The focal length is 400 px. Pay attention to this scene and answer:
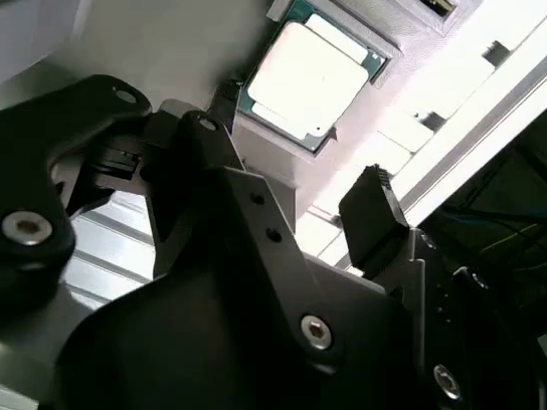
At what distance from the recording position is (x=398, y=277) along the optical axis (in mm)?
111

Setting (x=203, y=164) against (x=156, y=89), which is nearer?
(x=203, y=164)

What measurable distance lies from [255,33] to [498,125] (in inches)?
5.11

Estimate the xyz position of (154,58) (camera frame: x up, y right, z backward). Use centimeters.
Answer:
(6.7, -5.4, -18.3)

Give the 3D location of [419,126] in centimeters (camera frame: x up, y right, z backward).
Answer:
(4.1, 7.5, -20.7)

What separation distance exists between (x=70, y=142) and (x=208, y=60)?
0.115 metres

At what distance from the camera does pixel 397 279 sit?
0.362 feet

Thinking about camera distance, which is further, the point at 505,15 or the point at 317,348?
the point at 505,15

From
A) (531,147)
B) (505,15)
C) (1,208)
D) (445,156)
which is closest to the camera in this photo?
(1,208)

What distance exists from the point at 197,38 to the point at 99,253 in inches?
6.49

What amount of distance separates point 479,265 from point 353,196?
1384 millimetres

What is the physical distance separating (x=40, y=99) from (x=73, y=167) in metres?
0.017

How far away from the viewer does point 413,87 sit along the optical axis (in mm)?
195

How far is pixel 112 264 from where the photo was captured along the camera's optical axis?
27.7 cm

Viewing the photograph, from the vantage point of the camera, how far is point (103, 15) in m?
0.172

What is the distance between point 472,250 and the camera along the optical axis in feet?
4.305

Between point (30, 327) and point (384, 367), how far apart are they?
0.211 ft

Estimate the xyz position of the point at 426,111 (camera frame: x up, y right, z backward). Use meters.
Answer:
(0.047, 0.077, -0.202)

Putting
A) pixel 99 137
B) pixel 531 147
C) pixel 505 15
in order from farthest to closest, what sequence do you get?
1. pixel 531 147
2. pixel 505 15
3. pixel 99 137

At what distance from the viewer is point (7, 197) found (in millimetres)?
64

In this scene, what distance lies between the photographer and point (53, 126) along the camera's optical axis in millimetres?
83

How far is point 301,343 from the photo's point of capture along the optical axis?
64 mm
